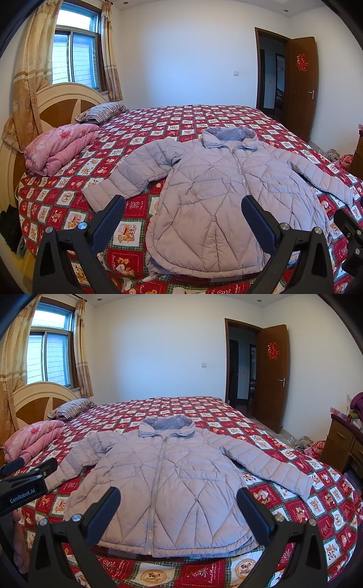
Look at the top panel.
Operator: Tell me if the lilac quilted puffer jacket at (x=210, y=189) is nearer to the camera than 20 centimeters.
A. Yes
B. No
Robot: B
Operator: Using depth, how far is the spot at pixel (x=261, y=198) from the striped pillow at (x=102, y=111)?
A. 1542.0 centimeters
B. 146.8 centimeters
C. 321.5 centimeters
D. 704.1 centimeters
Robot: B
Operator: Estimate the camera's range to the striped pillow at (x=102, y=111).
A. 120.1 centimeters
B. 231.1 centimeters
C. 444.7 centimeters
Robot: A
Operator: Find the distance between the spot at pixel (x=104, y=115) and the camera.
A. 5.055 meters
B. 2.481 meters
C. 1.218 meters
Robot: C
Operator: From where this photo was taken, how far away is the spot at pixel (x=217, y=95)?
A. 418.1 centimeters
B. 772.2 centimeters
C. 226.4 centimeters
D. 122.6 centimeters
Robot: C
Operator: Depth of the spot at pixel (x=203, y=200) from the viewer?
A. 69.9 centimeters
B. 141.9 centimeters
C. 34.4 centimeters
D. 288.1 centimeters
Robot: C
